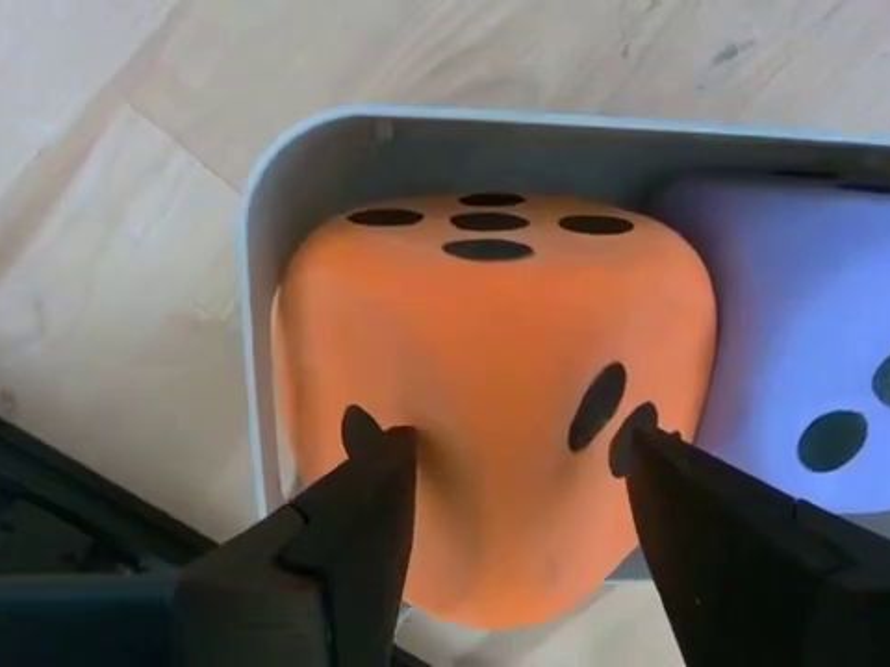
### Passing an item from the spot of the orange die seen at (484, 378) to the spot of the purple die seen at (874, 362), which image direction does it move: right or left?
right

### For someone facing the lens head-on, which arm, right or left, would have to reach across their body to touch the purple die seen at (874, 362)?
right

